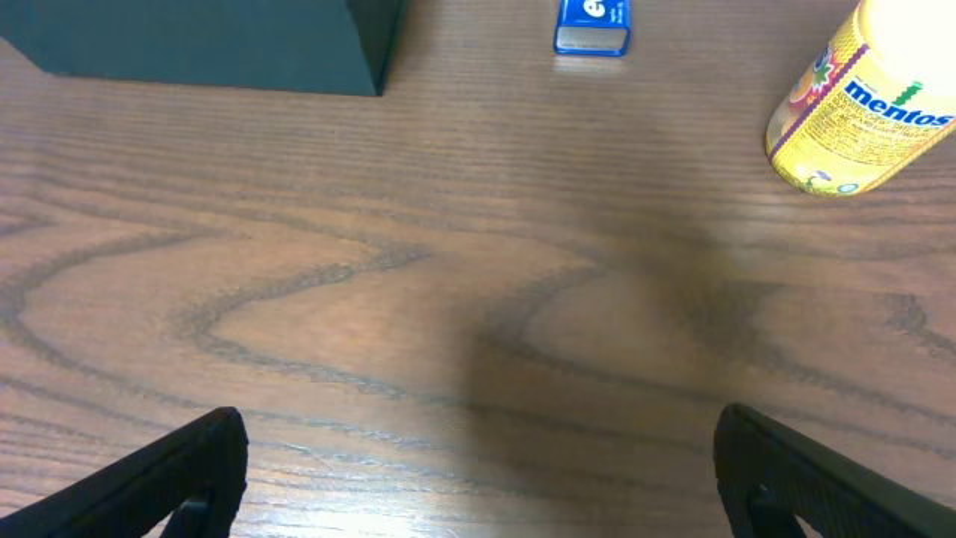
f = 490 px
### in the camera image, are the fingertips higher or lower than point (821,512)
higher

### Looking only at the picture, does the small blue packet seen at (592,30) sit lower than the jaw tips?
no

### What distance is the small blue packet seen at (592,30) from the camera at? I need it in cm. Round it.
25 centimetres

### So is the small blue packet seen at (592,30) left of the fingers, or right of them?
right

